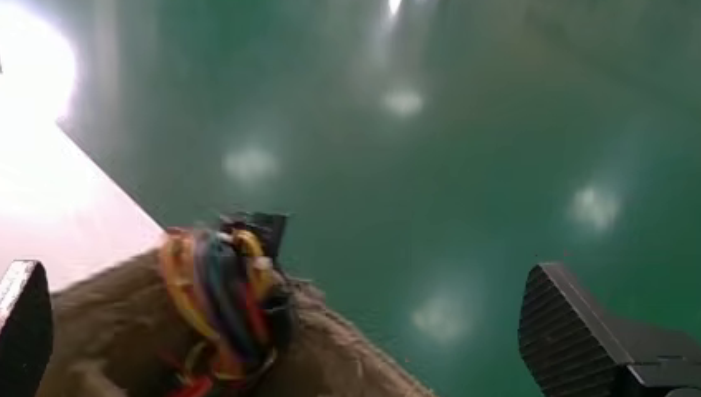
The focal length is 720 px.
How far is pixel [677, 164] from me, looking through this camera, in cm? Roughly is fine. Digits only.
228
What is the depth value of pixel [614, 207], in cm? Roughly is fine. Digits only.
206
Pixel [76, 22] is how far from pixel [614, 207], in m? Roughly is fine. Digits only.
1.87
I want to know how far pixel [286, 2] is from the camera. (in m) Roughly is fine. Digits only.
2.85
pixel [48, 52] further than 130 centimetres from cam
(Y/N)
Y
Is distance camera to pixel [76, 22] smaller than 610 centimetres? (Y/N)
Y
